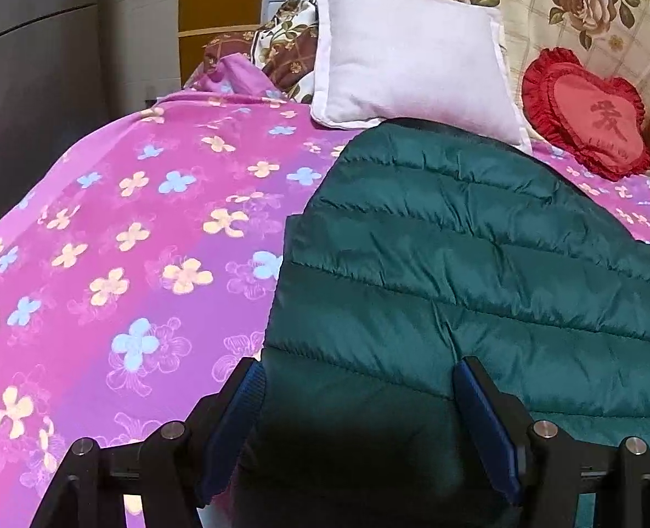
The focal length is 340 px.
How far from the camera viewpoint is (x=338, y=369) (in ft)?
0.369

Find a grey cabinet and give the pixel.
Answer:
(20, 71)

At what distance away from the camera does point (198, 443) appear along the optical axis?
7.2cm

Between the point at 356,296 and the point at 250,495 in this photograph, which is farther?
the point at 356,296

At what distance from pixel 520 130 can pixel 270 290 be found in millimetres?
571

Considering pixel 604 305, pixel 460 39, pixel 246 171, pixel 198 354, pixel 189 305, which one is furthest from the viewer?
pixel 460 39

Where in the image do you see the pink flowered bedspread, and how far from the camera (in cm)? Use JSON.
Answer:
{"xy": [102, 246], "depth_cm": 27.1}

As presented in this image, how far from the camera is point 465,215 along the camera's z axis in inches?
6.02

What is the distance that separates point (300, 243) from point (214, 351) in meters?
0.097

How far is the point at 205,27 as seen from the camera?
86.8 cm

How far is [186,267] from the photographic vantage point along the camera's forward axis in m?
0.255

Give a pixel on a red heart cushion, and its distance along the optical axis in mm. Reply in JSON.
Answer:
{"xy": [589, 117], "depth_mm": 578}

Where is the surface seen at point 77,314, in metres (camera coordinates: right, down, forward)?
(-0.198, 0.037, 0.213)

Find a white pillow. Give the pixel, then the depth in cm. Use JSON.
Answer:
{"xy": [410, 65], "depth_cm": 48.1}

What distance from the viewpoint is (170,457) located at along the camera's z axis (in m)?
0.064

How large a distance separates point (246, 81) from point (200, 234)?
43.4 cm

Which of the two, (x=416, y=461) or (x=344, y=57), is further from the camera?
(x=344, y=57)

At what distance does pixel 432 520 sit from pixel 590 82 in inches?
38.88

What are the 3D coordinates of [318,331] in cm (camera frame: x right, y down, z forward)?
(-0.2, 2.5, 12.2)

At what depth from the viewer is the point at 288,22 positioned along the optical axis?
62.7 centimetres

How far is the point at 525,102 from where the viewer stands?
25.71 inches
